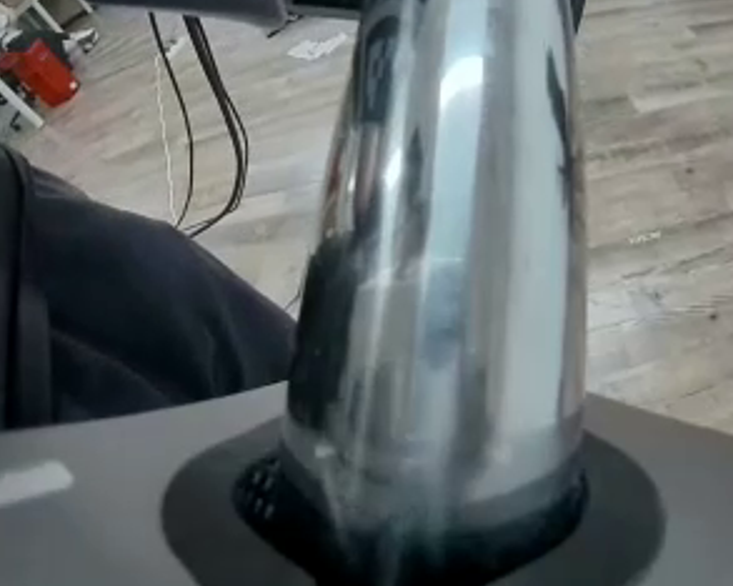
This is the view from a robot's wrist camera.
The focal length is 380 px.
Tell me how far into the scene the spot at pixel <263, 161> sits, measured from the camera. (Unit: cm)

131.7 centimetres

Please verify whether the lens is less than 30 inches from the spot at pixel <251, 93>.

No

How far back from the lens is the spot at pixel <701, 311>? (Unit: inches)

26.8 inches

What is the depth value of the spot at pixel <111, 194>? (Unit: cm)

161.5 centimetres

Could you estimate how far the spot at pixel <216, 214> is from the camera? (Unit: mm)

1296 millimetres

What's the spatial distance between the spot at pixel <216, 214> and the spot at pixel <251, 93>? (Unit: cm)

64.9 centimetres

